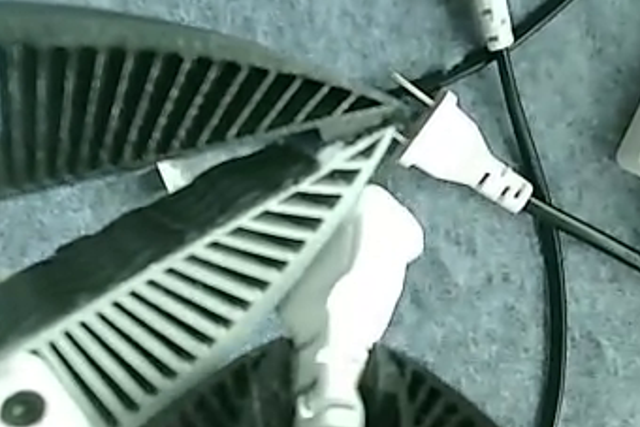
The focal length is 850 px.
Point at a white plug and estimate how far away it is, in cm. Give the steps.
Position in the image: (368, 241)
Edge pixels: (285, 300), (383, 333)
Size in the image = √((383 − 285)² + (333 − 300)²) = 103 px
Actual size ≈ 1.6 cm
Depth = focal length × actual size ÷ size in the image = 850 × 1.6 ÷ 103 = 13.2 cm
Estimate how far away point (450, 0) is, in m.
0.236
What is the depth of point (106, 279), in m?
0.111
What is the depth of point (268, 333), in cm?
24.3
